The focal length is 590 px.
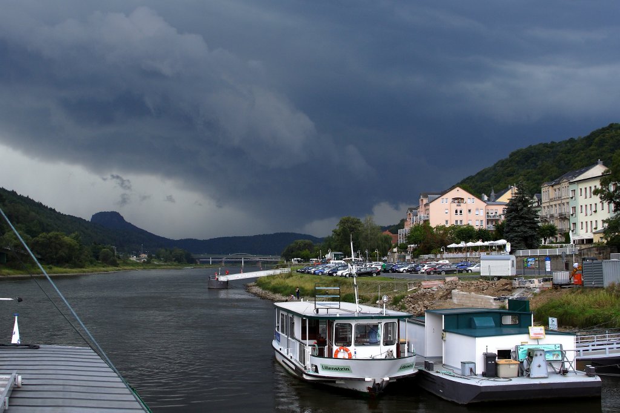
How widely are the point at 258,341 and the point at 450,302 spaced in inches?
576

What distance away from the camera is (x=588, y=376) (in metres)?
22.2

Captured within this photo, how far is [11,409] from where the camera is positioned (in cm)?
1008

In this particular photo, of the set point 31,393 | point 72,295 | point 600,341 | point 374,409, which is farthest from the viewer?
point 72,295

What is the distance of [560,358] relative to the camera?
22938mm

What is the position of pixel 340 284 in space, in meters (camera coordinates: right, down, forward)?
(3.66, 9.30, 70.69)

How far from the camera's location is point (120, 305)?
213 feet

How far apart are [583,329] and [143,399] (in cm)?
2240

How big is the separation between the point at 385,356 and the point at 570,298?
1758cm

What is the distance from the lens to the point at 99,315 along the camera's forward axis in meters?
53.7

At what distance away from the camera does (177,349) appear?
35594mm

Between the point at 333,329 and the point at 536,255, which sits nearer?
the point at 333,329

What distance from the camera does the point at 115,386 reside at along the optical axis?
486 inches

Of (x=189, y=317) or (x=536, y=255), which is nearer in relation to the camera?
(x=189, y=317)

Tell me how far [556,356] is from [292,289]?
56737 mm

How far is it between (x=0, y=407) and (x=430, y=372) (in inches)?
685

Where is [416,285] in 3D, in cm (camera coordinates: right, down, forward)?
(974, 724, 5416)

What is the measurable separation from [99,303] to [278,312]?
141 ft

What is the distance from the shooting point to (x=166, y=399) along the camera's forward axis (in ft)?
77.1

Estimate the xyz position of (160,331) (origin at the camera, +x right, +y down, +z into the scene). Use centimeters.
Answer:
(-1105, 922, 4359)

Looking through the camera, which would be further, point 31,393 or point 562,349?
point 562,349

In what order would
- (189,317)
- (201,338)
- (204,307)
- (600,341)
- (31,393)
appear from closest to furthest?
(31,393) < (600,341) < (201,338) < (189,317) < (204,307)

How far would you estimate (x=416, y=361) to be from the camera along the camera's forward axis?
2633cm
